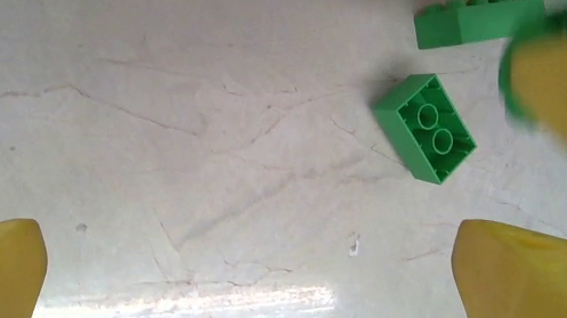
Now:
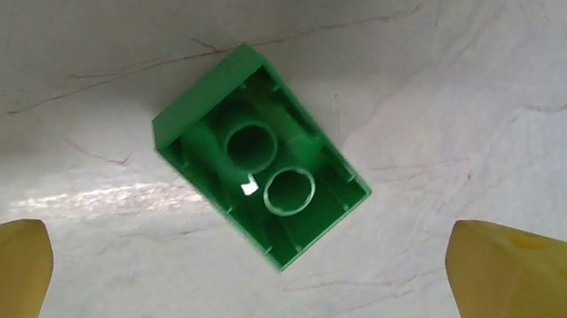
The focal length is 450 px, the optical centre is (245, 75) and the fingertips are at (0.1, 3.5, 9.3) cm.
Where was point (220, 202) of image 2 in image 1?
[417, 140]
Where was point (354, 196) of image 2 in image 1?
[470, 146]
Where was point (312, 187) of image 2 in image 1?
[451, 141]
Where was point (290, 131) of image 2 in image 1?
[442, 110]
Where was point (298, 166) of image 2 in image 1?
[446, 129]
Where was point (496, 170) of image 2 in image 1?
[520, 162]
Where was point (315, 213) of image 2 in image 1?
[452, 156]
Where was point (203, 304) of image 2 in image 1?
[382, 227]
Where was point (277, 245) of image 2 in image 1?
[437, 171]
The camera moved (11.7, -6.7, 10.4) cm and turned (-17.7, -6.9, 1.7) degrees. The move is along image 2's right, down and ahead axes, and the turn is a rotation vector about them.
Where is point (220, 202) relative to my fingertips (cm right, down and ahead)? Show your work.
In image 1: (417, 140)
Lens distortion: small
With the camera's turn undone = (417, 140) rotated by (17.7, 6.9, -1.7) degrees = (484, -7)
Shift in x = 484 − 220 = 264 px
Pixels from centre = 484 − 245 = 239 px
Depth = (focal length × move right − pixels from centre × move ahead) / shift = (450 × 11.7 − 239 × 10.4) / 264 = (5265 − 2485.6) / 264 = 2779.4 / 264 = 10.5 cm
Right of the camera = (x − centre x) × depth / focal length = (220 − 245) × 10.5 / 450 = -0.6 cm
Down from the camera = (y − centre y) × depth / focal length = (202 − 75) × 10.5 / 450 = 3.0 cm
Offset = (right, down, depth) − fingertips = (-0.6, 3.0, 10.5) − (0.1, 3.5, 9.3) = (-0.7, -0.5, 1.2) cm
Would closing now pinch that exact spot? maybe
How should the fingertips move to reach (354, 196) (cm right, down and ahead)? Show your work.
In image 1: (470, 146)
Lens distortion: small
With the camera's turn undone = (470, 146) rotated by (17.7, 6.9, -1.7) degrees = (543, -2)
Shift in y = -2 − 196 = -198 px
Pixels from centre = -2 − 75 = -77 px
Depth = (focal length × move down − pixels from centre × move ahead) / shift = (450 × (-6.7) − (-77) × 10.4) / (-198) = (-3015 − (-800.8)) / (-198) = -2214.2 / (-198) = 11.2 cm
Right of the camera = (x − centre x) × depth / focal length = (354 − 245) × 11.2 / 450 = 2.7 cm
Down from the camera = (y − centre y) × depth / focal length = (196 − 75) × 11.2 / 450 = 3.0 cm
Offset = (right, down, depth) − fingertips = (2.7, 3.0, 11.2) − (0.1, 3.5, 9.3) = (2.6, -0.5, 1.9) cm
Would closing now pinch that exact spot? no
